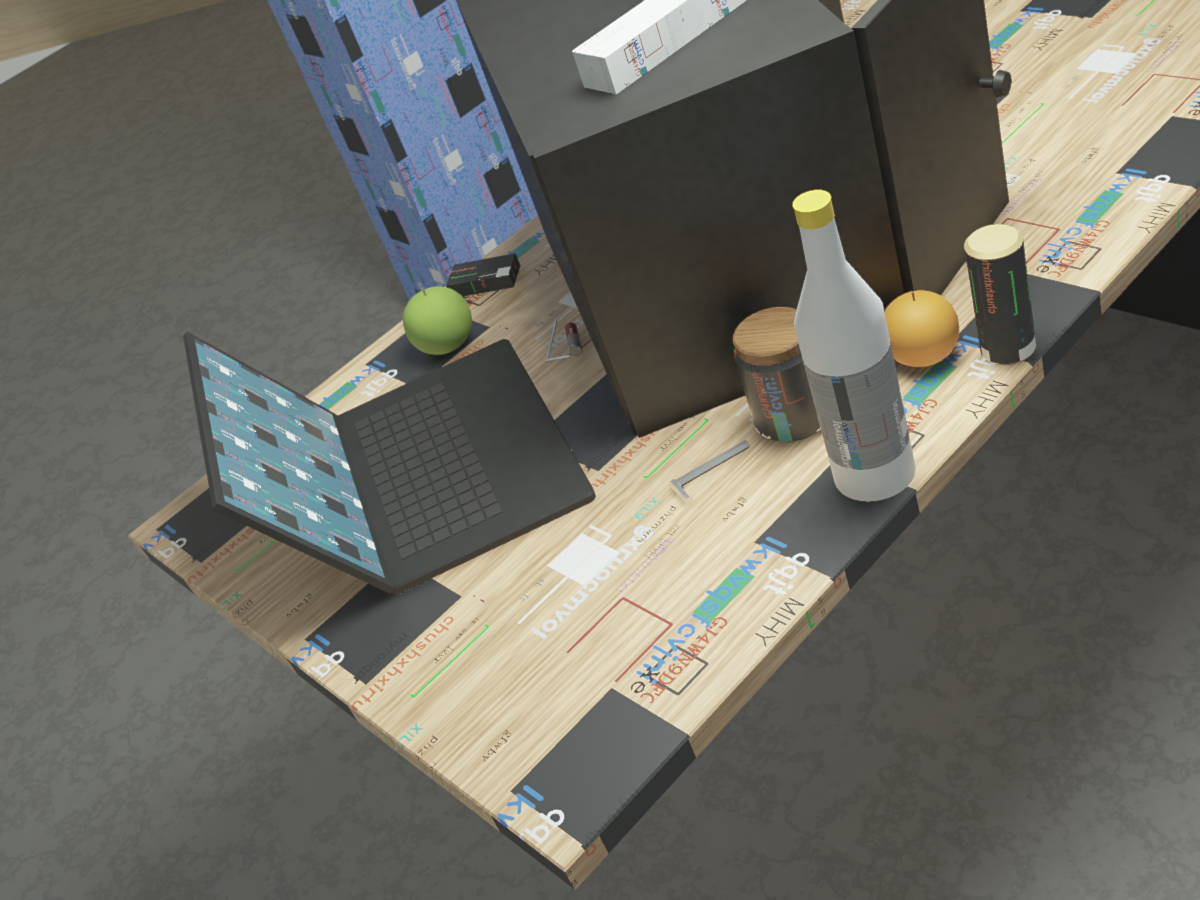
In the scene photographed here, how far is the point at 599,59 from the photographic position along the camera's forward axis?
123.5 cm

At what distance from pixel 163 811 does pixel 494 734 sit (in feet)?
3.85

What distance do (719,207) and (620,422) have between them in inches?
10.78

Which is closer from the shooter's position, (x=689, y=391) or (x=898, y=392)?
(x=898, y=392)

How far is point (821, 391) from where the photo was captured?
1177mm

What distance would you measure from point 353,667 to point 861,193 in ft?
2.17

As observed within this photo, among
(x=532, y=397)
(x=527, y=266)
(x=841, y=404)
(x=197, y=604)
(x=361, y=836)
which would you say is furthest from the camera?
(x=197, y=604)

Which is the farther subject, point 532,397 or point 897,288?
point 532,397

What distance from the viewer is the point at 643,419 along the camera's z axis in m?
1.40

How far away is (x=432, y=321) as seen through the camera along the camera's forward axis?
159.0cm

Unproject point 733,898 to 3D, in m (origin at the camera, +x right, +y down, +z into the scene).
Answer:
(0.169, 0.569, 1.723)

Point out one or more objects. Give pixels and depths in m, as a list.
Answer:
- laptop (387, 464): 1.487 m
- can (1000, 294): 1.268 m

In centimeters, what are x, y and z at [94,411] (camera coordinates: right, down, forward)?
(-116.4, -8.9, 313.0)

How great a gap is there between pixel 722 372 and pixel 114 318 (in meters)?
2.48

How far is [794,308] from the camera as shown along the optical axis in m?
1.36

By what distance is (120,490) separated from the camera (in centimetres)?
285.0

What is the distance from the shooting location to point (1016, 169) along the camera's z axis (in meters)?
1.57

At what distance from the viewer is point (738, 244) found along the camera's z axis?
4.278 feet
